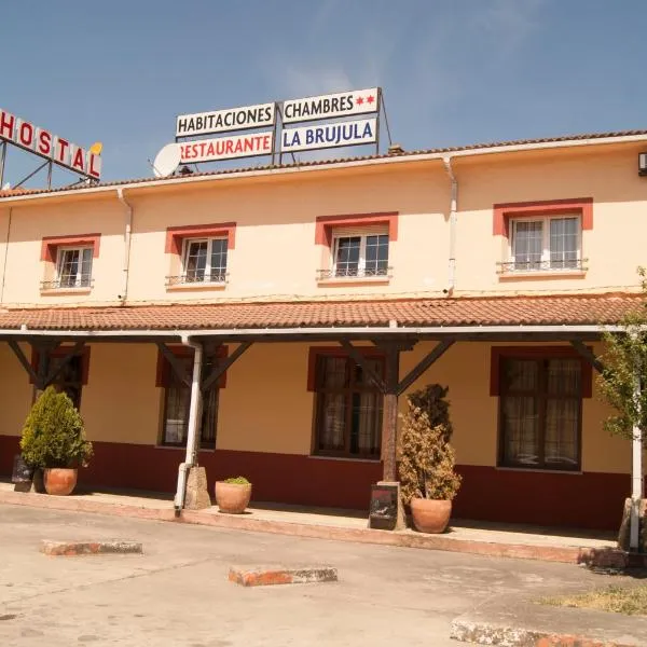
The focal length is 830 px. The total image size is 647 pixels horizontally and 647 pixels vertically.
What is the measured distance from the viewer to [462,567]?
30.5 feet

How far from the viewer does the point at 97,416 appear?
1580cm

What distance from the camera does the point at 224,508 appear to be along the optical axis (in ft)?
40.0

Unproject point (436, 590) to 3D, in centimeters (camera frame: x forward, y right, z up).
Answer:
(794, 108, -255)

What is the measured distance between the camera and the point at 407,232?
44.7 feet

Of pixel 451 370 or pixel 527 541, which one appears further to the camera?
pixel 451 370

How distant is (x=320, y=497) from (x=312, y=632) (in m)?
7.60

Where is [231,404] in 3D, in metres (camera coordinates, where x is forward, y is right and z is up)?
(14.56, -1.62, -1.43)

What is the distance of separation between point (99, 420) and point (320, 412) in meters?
4.55

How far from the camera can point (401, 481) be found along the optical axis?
37.4 ft

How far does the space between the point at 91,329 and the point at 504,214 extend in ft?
22.1

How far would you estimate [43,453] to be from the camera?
13.6 m

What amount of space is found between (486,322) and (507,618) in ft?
16.1

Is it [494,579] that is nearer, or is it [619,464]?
[494,579]

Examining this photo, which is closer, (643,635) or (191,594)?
(643,635)

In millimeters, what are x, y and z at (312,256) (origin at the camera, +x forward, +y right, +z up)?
(14195, -193, 1152)

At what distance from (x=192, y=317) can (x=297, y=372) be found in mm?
2069

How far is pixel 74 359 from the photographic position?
16438 millimetres

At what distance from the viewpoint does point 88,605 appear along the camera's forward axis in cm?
658

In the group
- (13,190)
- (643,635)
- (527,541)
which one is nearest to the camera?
(643,635)

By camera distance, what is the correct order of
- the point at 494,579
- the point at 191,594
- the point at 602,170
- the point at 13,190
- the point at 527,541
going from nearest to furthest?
1. the point at 191,594
2. the point at 494,579
3. the point at 527,541
4. the point at 602,170
5. the point at 13,190

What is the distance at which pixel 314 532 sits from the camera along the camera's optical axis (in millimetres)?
11289

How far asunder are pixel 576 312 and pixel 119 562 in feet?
20.6
